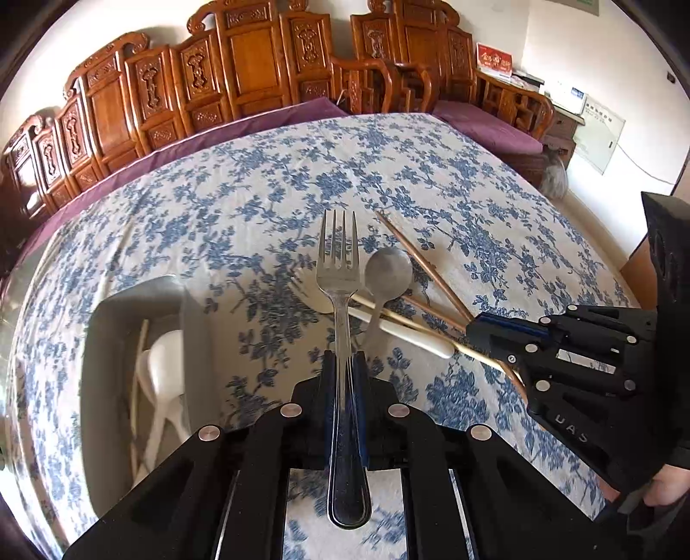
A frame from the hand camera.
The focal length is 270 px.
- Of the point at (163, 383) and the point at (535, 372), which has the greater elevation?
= point at (535, 372)
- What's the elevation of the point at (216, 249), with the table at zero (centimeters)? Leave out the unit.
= 0.0
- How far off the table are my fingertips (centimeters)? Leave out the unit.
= 7.1
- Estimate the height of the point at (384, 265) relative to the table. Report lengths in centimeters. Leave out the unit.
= 1.6
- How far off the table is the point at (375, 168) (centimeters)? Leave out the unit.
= 0.0
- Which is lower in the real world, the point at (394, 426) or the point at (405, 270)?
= point at (405, 270)
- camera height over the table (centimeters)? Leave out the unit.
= 19.9
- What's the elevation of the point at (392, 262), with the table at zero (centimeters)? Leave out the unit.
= 1.8
